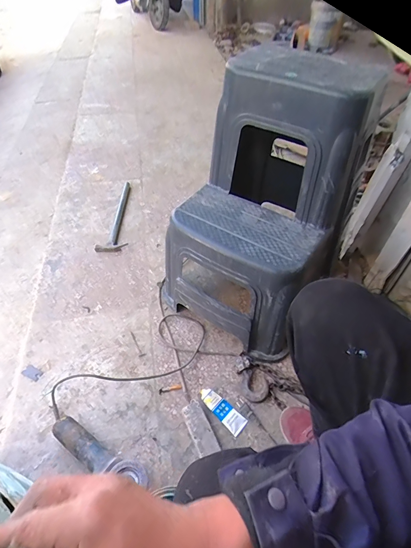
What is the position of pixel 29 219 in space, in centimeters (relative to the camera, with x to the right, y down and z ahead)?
(-76.6, -23.6, 145.0)

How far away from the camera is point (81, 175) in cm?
168.3

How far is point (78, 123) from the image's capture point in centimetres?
212.6

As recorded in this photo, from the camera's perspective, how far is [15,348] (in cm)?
101.5

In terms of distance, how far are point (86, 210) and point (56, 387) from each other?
83.5 centimetres

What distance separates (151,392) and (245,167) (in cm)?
90.4

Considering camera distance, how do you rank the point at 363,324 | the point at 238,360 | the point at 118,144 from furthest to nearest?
the point at 118,144
the point at 238,360
the point at 363,324

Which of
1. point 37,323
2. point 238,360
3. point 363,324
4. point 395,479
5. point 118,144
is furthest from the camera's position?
point 118,144

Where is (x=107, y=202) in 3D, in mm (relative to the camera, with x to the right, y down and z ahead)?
(-445, -326, 1516)

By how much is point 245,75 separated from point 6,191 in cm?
134.6

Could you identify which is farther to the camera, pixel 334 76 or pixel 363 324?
pixel 334 76

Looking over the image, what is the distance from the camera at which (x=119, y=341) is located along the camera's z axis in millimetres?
1023

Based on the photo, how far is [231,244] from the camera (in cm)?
83.7

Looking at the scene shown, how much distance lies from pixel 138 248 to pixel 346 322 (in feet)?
3.213

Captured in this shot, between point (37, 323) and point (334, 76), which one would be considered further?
point (37, 323)

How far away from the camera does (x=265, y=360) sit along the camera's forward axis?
0.968m

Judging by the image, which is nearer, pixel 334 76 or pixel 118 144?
pixel 334 76

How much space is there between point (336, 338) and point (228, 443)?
50.4 cm

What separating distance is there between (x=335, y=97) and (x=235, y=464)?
28.96 inches

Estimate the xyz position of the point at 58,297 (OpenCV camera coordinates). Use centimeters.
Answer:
(-50.6, 8.1, 114.5)

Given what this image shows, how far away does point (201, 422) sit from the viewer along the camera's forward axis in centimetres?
83.4

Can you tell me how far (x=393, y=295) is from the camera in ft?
3.488

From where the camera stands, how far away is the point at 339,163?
0.795 meters
